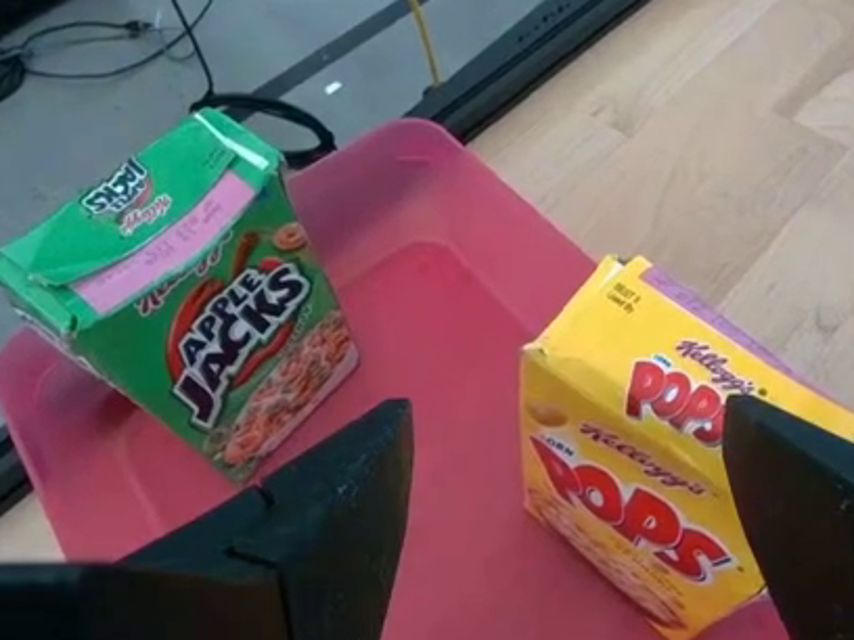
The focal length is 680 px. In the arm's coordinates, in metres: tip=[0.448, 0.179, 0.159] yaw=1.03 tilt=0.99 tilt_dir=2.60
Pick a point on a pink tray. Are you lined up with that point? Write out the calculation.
Pink tray: at (453, 285)
Where the gripper would land if it went straight down: (533, 625)
Gap right in the picture ≈ -0.033 m
Gap up in the picture ≈ 0.144 m
Picture right, in the arm's axes = (cos(yaw), sin(yaw)) = (cos(1.03), sin(1.03)) = (0.515, 0.857)
Picture up, in the arm's axes = (-sin(yaw), cos(yaw)) = (-0.857, 0.515)
Move = gap right × picture right + gap up × picture up = -0.033 × (0.515, 0.857) + 0.144 × (-0.857, 0.515) = (-0.140, 0.046) m
Target = tip + move = (0.448, 0.179) + (-0.140, 0.046) = (0.308, 0.225) m
Distance to move = √((-0.140)² + 0.046²) = 0.147 m
Lined up (within 0.02 m)? 0.147 ≥ 0.02, so no
